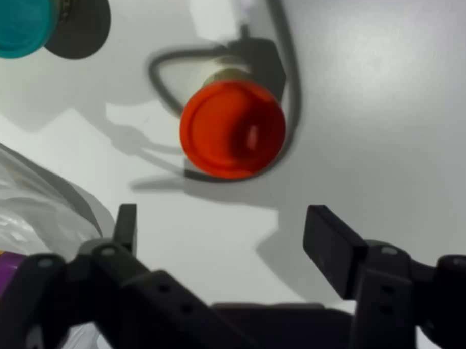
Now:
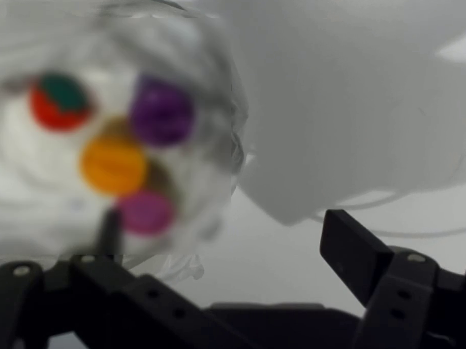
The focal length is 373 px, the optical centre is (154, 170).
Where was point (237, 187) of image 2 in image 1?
hidden
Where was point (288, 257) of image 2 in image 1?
out of view
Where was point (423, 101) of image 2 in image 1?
[280, 297]
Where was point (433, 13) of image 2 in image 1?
[284, 232]
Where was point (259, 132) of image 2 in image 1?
hidden
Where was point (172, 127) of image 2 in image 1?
hidden
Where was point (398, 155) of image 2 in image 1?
hidden
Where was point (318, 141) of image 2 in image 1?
hidden
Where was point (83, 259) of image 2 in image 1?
on the gripper
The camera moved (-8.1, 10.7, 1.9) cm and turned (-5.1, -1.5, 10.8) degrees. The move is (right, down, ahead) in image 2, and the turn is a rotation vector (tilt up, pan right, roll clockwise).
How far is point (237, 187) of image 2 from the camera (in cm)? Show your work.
Same point in image 1: hidden, so can't triangulate
Estimated depth: about 35.1 cm
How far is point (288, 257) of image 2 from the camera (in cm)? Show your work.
Same point in image 1: out of view, so can't triangulate
Estimated depth: about 40.2 cm
